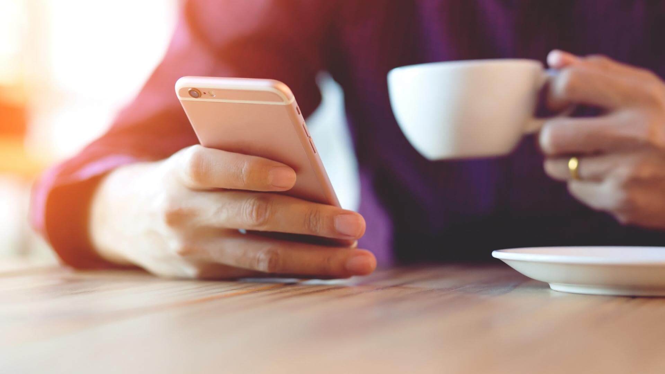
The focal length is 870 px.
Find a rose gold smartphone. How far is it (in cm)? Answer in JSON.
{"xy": [257, 127], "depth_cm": 48.3}
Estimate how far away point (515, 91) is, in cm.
56.9
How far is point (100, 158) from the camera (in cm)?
67.7
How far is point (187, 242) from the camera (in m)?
0.546
